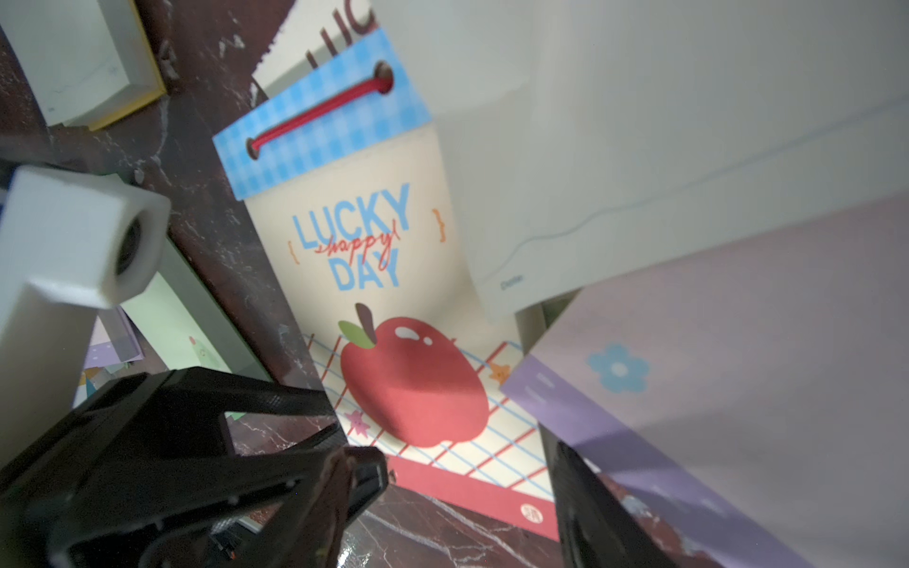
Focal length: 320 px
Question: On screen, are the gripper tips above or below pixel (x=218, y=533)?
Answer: The gripper tips appear above pixel (x=218, y=533) in the frame.

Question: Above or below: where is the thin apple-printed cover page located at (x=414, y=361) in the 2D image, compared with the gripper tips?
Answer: In the 2D image, the thin apple-printed cover page located at (x=414, y=361) is above the gripper tips.

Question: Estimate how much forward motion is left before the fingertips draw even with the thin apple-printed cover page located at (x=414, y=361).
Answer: Along the tool axis, the thin apple-printed cover page sits beyond the tool tip by 2.0cm.

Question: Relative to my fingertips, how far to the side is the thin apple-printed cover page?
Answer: Centering the tool tip on the thin apple-printed cover page calls for a sideways translation of 1.1cm left.

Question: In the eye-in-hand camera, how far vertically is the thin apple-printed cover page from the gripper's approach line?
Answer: Measured in the wrist cam image, the thin apple-printed cover page's vertical distance from the end effector's aim line is 1.9cm up.

